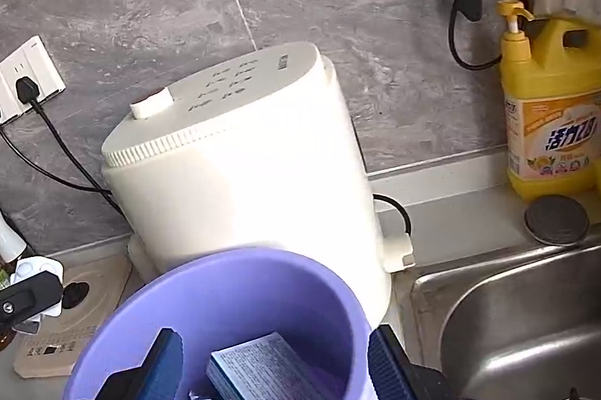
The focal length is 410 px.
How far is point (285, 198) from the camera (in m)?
0.28
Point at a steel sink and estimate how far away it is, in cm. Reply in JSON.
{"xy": [598, 351], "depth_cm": 38.0}
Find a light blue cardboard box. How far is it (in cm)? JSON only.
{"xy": [266, 381], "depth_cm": 25.4}
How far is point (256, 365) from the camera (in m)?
0.27
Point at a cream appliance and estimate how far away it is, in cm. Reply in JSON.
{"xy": [246, 179], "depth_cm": 26.6}
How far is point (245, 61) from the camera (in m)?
0.36
